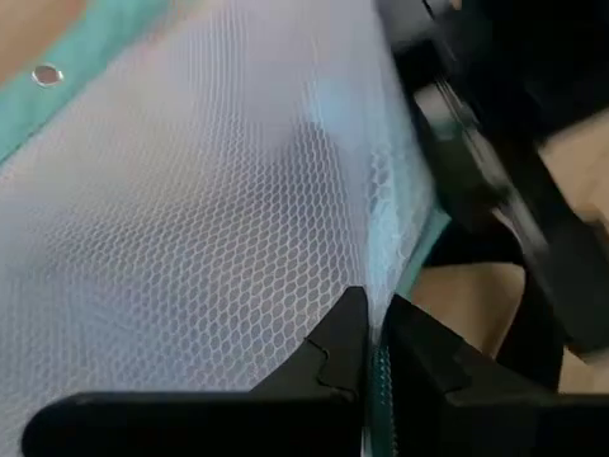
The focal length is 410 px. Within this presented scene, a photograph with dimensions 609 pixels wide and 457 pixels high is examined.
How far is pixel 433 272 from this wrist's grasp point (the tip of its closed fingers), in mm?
177

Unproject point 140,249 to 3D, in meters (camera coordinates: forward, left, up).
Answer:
(0.202, 0.078, -0.010)

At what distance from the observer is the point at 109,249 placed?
20.3 cm

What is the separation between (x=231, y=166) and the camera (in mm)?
208

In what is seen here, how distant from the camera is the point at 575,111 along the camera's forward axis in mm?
125

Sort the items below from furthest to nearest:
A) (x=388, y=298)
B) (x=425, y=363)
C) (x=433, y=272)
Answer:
1. (x=433, y=272)
2. (x=388, y=298)
3. (x=425, y=363)

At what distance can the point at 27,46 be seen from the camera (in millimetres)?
227

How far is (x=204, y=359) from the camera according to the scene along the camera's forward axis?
186mm

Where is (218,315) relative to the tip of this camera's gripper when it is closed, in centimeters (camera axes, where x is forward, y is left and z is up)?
(8.0, 5.6, -1.9)

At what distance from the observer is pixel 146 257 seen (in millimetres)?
201

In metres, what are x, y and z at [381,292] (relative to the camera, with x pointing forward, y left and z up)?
(0.094, -0.018, -0.015)

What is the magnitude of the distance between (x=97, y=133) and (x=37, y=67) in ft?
0.154

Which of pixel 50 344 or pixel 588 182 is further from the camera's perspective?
pixel 588 182

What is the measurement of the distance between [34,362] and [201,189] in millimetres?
107

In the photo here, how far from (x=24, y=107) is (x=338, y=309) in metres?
0.206

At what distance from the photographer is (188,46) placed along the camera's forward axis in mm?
228

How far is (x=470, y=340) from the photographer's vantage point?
272 mm

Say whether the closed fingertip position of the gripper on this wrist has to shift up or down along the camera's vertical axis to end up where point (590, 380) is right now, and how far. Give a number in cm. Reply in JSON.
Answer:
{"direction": "down", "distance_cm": 9.5}

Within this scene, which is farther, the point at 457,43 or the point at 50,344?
the point at 50,344

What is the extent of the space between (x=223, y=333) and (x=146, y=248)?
57 millimetres

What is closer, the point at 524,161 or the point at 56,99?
the point at 524,161

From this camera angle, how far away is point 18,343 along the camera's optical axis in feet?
0.632

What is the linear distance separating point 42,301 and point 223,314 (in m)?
0.085

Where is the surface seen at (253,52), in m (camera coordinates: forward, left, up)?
(0.224, 0.027, 0.095)

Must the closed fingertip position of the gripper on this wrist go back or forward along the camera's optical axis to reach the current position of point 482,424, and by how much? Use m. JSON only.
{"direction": "back", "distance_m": 0.063}

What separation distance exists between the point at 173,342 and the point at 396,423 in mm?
137

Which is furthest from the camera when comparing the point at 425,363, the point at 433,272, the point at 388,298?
the point at 433,272
